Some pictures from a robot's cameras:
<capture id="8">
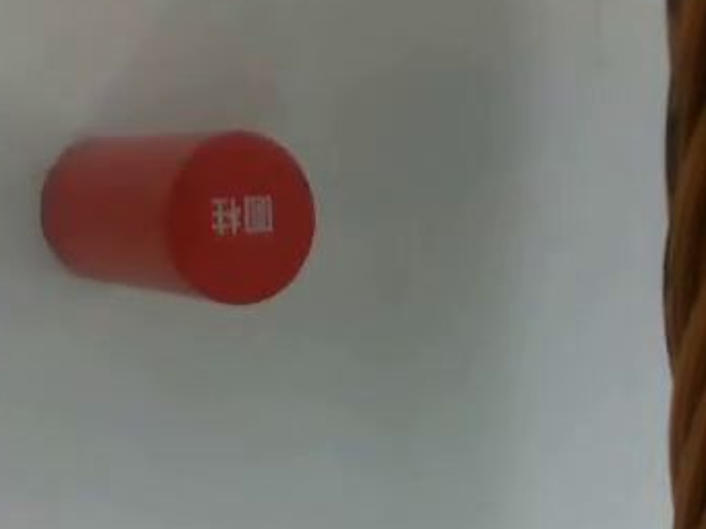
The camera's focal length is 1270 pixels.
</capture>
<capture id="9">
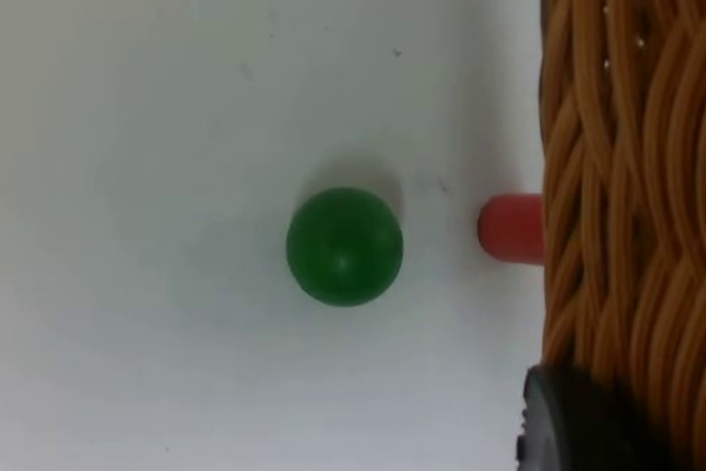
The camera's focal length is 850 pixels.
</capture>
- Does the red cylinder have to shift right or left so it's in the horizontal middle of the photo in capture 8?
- Right
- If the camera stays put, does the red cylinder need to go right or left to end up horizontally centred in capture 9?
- Left
